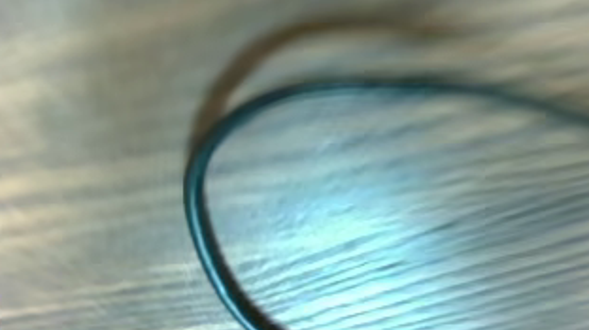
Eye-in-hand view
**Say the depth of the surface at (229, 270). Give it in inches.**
6.7 inches

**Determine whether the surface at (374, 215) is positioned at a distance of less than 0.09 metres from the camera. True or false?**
False

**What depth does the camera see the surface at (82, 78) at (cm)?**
14.6 centimetres

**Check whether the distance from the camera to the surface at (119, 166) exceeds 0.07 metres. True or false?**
True

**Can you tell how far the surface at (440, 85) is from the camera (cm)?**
14.3 centimetres

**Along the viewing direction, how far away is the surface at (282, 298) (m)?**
0.175 metres

